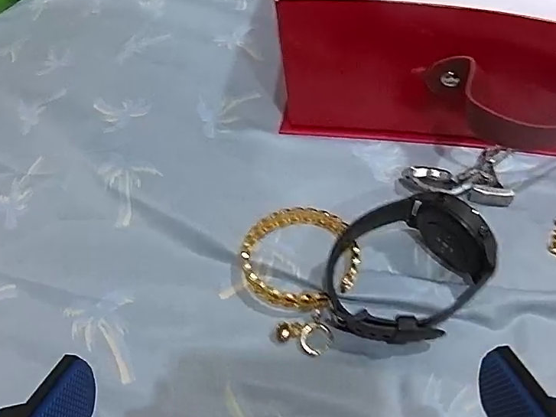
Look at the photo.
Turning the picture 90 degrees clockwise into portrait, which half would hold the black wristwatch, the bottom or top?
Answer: bottom
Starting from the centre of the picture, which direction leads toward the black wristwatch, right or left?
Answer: right
